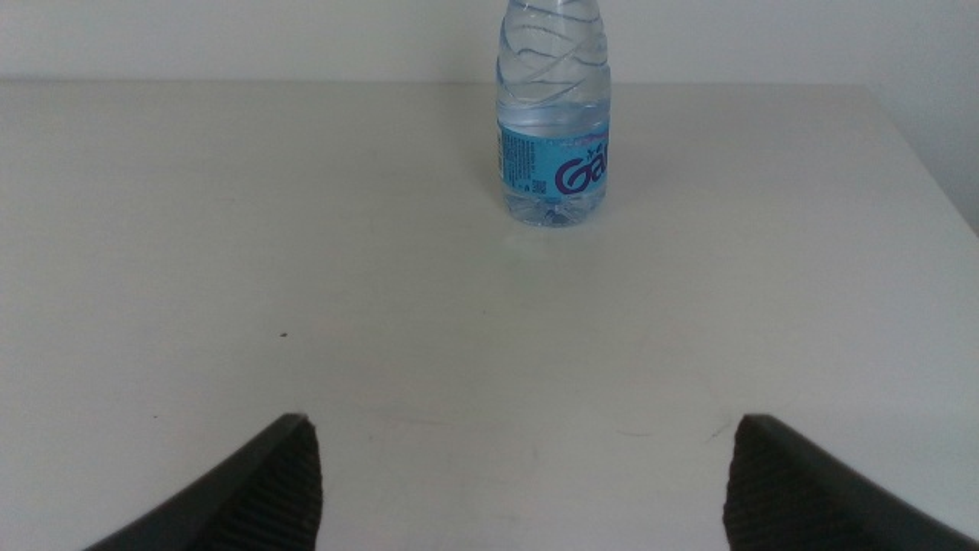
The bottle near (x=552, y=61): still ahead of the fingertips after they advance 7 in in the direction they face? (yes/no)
Yes.
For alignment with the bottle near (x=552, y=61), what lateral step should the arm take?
Right 2.6 cm.
